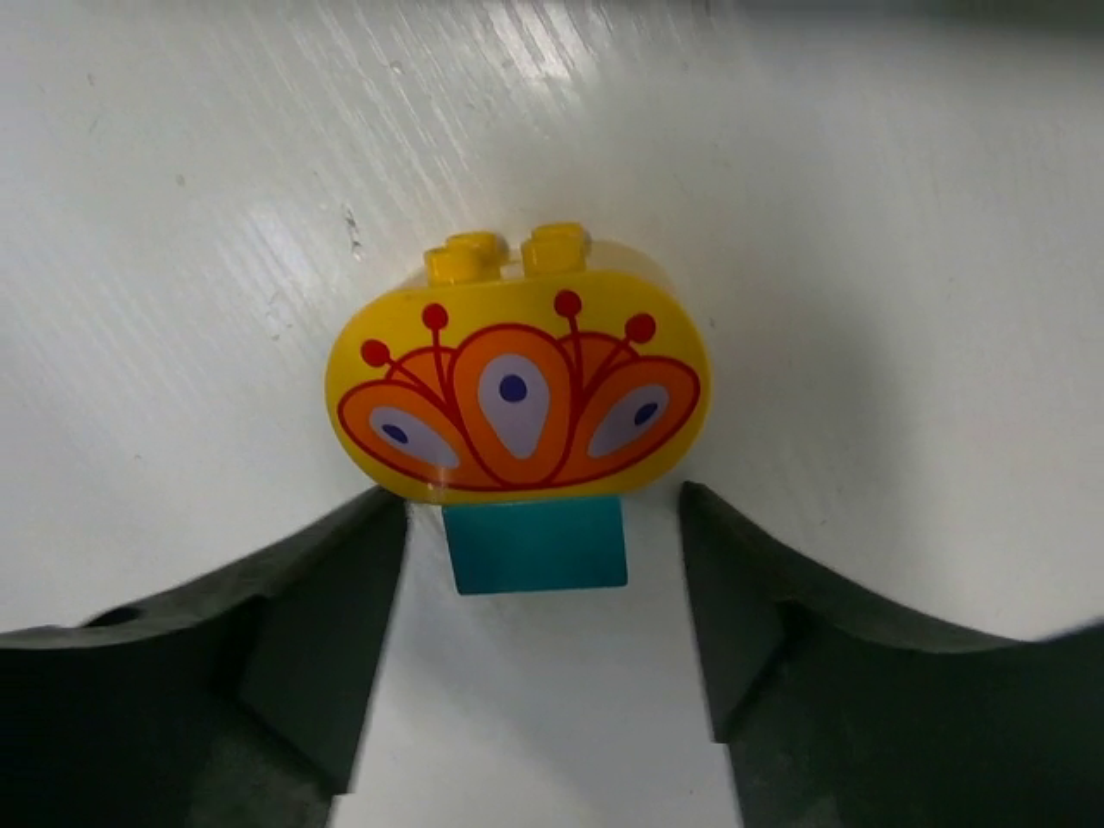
Prompt: Based on this photo, what's the distance between the rounded yellow lego at x=480, y=387 and the teal blue lego at x=545, y=544? Give it in meters. Number only.
Response: 0.034

Prompt: Need the teal blue lego at x=545, y=544's length. Give it in meters. Number only.
Response: 0.032

Prompt: Need depth of the rounded yellow lego at x=480, y=387 from the camera. Give it in meters. Number only.
Response: 0.108

